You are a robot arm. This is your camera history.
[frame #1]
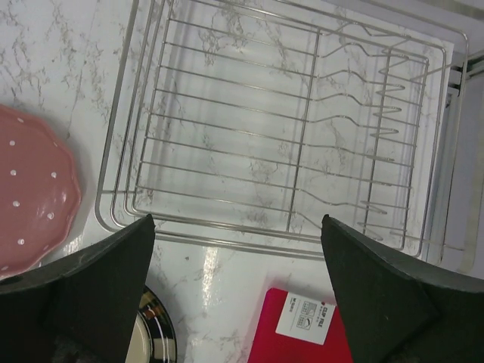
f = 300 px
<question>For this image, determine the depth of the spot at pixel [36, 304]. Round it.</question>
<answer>0.06 m.</answer>
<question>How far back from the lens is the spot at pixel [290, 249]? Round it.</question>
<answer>0.41 m.</answer>
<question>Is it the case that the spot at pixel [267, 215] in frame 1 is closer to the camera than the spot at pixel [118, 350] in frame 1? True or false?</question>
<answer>False.</answer>
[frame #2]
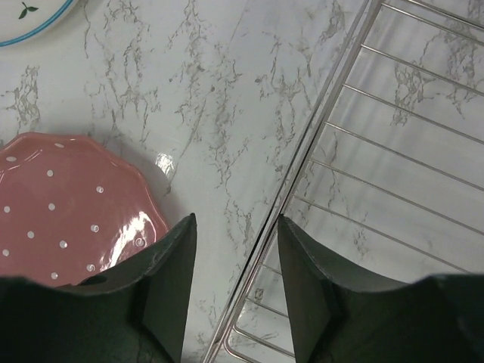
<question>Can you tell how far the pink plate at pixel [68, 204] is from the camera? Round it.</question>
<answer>0.26 m.</answer>
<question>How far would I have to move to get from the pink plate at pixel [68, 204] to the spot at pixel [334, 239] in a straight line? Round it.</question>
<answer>0.23 m.</answer>
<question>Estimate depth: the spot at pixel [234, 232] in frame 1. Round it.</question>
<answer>0.39 m.</answer>
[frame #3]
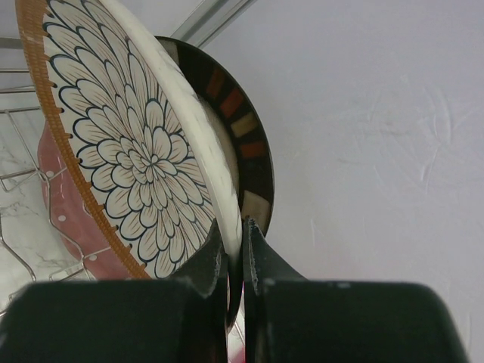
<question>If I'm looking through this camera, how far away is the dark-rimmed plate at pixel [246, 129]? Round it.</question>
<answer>0.22 m.</answer>
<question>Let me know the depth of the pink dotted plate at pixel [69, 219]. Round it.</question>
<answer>0.31 m.</answer>
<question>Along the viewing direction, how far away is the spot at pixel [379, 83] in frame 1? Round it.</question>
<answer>0.44 m.</answer>
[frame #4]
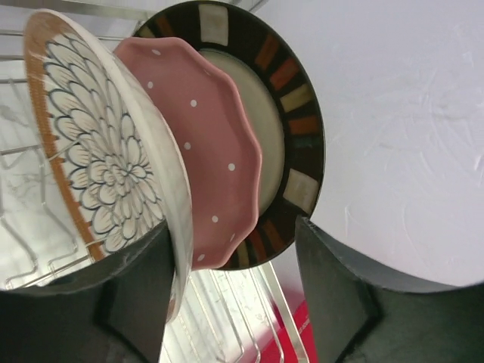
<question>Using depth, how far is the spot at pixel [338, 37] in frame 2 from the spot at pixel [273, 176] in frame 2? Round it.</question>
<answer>0.12 m.</answer>
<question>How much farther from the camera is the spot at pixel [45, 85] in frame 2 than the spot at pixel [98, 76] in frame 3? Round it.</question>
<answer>0.07 m.</answer>
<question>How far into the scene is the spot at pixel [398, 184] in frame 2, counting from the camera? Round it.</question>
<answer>0.24 m.</answer>
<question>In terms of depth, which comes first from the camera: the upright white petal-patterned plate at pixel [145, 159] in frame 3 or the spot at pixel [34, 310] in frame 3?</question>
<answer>The spot at pixel [34, 310] in frame 3.</answer>
